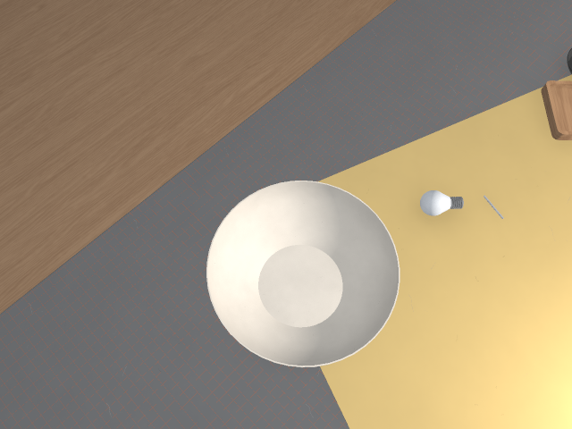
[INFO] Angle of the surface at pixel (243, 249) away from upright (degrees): 44
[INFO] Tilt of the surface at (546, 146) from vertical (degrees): 90
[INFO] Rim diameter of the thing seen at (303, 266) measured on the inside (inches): 8
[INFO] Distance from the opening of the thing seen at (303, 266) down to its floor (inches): 3
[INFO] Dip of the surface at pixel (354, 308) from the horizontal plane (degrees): 41
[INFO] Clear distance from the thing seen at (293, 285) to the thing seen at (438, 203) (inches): 4
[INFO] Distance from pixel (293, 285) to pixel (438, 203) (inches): 8
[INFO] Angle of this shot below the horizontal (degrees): 66
